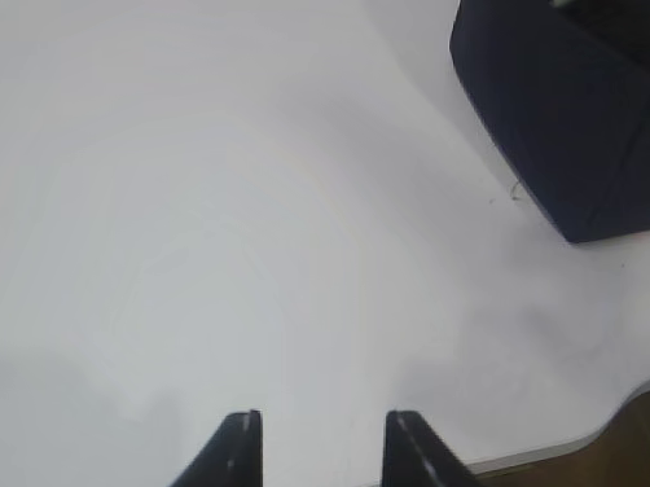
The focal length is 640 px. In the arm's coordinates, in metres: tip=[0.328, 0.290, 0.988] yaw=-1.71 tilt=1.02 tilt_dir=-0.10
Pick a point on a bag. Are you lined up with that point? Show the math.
Bag: at (582, 117)
Going straight down, the gripper lands: below the image
Offset right in the image ≈ 0.138 m
Offset up in the image ≈ 0.245 m
Image right, in the arm's axes = (cos(yaw), sin(yaw)) = (cos(-1.71), sin(-1.71)) = (-0.139, -0.990)
Image up, in the arm's axes = (-sin(yaw), cos(yaw)) = (0.990, -0.139)
Move = offset right × image right + offset up × image up = 0.138 × (-0.139, -0.990) + 0.245 × (0.990, -0.139) = (0.223, -0.171) m
New position = tip + move = (0.328, 0.290) + (0.223, -0.171) = (0.551, 0.119) m
Length of the move = √(0.223² + (-0.171)²) = 0.281 m
Lined up (within 0.02 m)? 0.281 ≥ 0.02, so no
